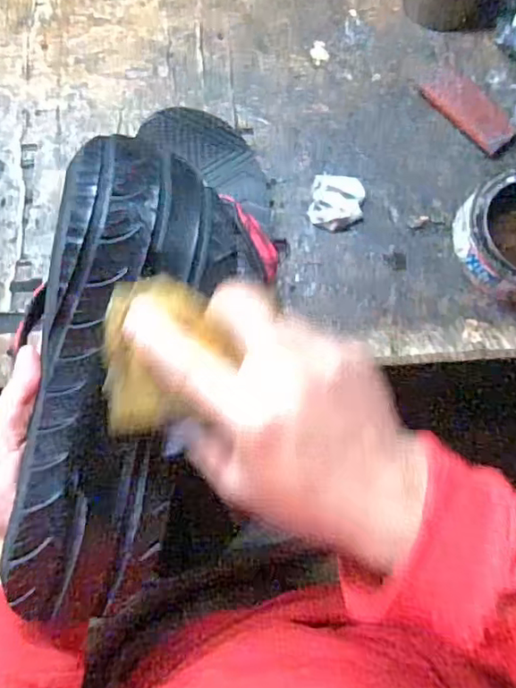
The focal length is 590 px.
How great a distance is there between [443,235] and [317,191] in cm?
11.9

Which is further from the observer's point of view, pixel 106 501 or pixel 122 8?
pixel 122 8

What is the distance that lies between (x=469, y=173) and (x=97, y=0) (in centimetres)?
41.1

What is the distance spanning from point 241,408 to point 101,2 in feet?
1.623

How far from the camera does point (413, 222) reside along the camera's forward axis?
0.530 metres

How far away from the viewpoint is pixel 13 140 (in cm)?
51.7

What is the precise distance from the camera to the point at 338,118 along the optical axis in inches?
21.36

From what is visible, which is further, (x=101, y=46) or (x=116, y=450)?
(x=101, y=46)

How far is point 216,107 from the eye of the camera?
53.5 centimetres

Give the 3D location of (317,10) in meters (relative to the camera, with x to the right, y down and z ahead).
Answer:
(0.060, -0.345, 0.563)

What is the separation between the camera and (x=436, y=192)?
1.763ft

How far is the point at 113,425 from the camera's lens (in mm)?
313

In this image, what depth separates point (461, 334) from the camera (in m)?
0.517

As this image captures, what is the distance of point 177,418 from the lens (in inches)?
11.56

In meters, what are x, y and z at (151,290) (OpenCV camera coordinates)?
(-0.060, -0.032, 0.321)

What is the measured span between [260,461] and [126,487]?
0.105m

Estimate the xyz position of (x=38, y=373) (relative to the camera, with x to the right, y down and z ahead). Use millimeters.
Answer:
(-128, 14, 335)

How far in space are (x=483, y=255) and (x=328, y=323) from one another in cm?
13.6

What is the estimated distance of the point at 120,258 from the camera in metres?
0.332

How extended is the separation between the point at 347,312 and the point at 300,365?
9.37 inches
